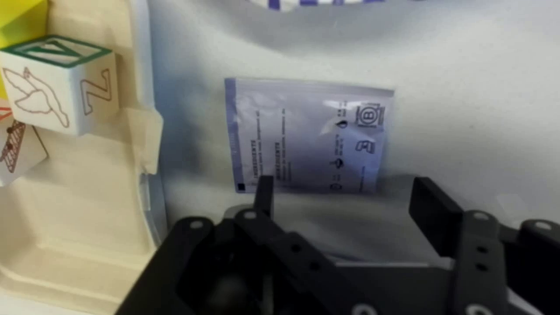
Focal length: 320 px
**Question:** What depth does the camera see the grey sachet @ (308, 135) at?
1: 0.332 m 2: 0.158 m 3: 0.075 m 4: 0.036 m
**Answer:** 2

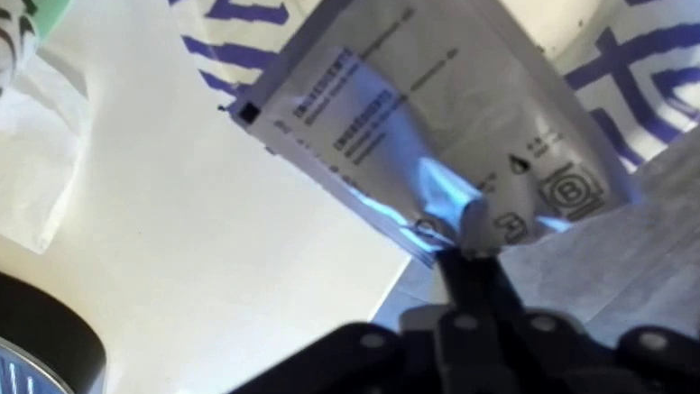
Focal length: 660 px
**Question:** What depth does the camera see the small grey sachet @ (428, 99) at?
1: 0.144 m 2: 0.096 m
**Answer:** 1

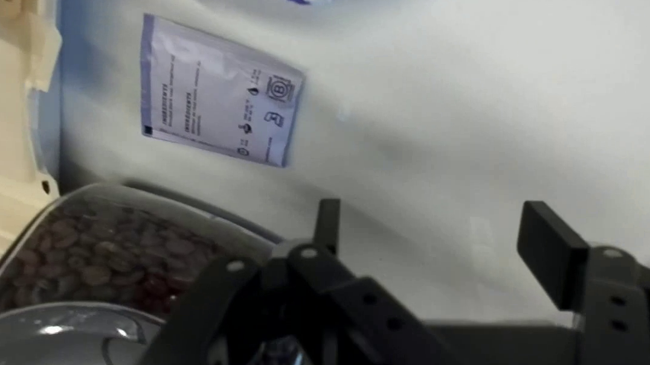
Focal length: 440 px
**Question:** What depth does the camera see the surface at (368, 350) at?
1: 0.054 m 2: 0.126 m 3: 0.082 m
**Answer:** 3

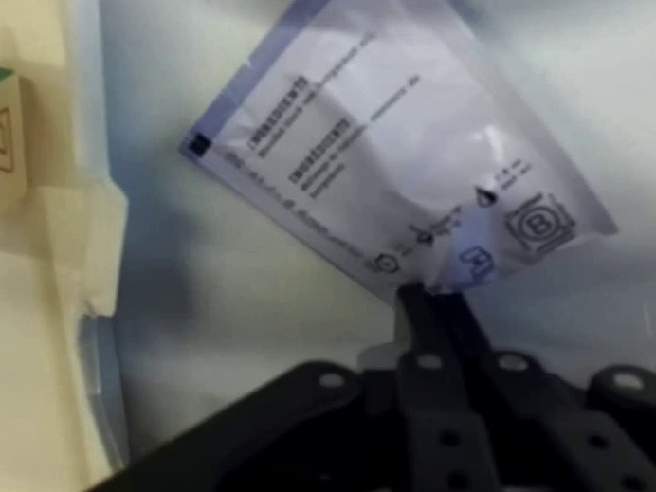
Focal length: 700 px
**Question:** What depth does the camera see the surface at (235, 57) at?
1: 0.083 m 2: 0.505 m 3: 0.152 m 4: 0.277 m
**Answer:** 3

